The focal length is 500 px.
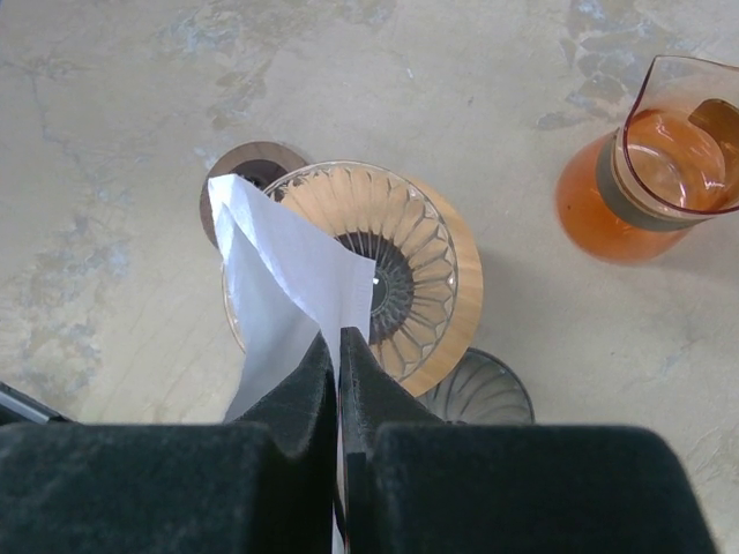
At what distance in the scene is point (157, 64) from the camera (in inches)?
17.43

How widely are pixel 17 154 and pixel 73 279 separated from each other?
141 mm

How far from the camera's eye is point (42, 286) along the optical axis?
17.58 inches

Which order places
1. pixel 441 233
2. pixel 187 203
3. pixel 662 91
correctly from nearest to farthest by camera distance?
pixel 441 233
pixel 662 91
pixel 187 203

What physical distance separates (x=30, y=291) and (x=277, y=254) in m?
0.446

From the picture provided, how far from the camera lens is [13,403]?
1.428 feet

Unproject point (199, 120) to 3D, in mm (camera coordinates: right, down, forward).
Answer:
(-149, -136, 430)

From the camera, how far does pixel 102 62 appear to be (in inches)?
17.85

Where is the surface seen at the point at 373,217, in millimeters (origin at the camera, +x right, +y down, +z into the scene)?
(2, -29, 243)

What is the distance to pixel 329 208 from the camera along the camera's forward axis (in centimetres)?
24.2

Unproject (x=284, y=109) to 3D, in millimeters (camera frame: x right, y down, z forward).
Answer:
(-71, -140, 417)

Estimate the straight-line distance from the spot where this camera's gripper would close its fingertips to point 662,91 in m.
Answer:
0.218

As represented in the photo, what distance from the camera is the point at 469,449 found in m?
0.033

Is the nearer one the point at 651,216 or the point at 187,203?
the point at 651,216

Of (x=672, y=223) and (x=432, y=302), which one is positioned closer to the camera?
(x=432, y=302)

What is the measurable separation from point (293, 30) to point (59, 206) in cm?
26.7

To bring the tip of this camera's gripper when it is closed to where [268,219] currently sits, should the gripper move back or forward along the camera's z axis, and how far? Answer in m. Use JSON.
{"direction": "back", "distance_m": 0.038}

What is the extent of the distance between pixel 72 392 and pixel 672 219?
47.3cm

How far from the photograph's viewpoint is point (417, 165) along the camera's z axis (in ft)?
1.291

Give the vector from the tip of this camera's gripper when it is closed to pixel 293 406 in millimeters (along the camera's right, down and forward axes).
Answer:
(-4, 5, -64)

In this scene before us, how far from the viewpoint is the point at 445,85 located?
39.5 centimetres

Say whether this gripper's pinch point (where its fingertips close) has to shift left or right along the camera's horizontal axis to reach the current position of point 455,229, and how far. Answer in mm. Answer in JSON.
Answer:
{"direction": "right", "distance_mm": 48}

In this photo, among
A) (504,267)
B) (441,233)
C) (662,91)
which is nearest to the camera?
(441,233)

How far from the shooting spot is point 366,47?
409 millimetres

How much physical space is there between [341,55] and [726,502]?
0.428 meters

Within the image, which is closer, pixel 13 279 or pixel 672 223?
pixel 672 223

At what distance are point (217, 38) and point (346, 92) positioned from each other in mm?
131
